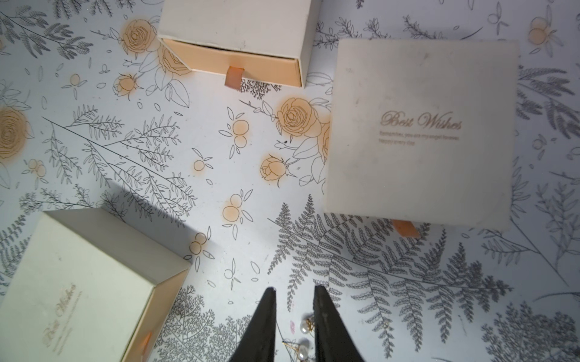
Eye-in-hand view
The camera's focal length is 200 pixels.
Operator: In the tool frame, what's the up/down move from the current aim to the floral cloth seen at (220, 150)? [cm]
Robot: A correction of 3.9 cm up.
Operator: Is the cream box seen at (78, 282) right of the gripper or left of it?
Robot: My answer: left.
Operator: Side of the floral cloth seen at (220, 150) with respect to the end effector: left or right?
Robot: It's left for the floral cloth seen at (220, 150).
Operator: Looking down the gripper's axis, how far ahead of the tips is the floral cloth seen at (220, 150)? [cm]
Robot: About 8.5 cm along the axis.
